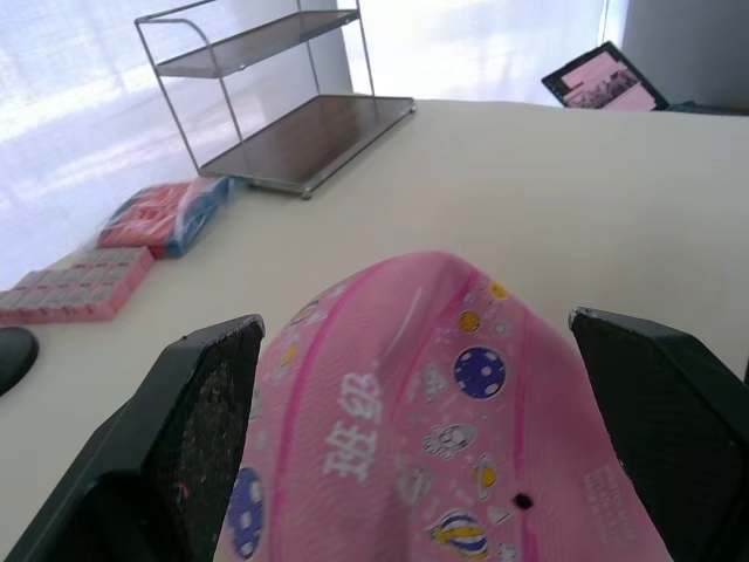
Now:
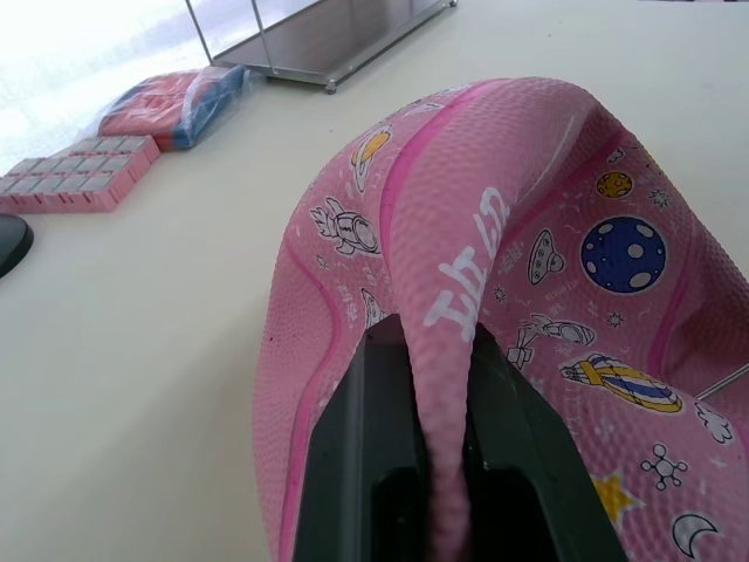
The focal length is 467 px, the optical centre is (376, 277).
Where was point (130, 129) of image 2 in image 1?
[127, 241]
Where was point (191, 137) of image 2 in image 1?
[183, 247]
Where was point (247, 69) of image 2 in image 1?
[231, 179]
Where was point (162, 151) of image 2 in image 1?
[156, 259]
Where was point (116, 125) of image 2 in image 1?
[114, 238]
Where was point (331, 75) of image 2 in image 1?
[306, 184]
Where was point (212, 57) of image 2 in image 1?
[199, 167]
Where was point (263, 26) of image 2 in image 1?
[243, 137]
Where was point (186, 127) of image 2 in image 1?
[179, 239]
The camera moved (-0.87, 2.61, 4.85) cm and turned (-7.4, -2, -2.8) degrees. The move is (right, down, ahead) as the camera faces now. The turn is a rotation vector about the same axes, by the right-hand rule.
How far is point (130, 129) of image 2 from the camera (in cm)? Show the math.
Match in image 1: (127, 241)
Lens distortion: small
With the camera's turn undone = (127, 241) rotated by (7.4, 2, 2.8) degrees = (146, 169)
Disparity in y = 169 - 129 = 40 px
Pixels from centre = 169 - 277 = -108 px
Depth = (focal length × move down - pixels from centre × move ahead) / disparity = (467 × 2.61 - (-108) × 4.85) / 40 = (1218.87 - (-523.8)) / 40 = 1742.67 / 40 = 43.6 cm
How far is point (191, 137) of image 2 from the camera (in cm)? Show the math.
Match in image 1: (183, 247)
Lens distortion: small
With the camera's turn undone = (183, 247) rotated by (7.4, 2, 2.8) degrees = (202, 177)
Disparity in y = 177 - 137 = 40 px
Pixels from centre = 177 - 277 = -100 px
Depth = (focal length × move down - pixels from centre × move ahead) / disparity = (467 × 2.61 - (-100) × 4.85) / 40 = (1218.87 - (-485)) / 40 = 1703.87 / 40 = 42.6 cm
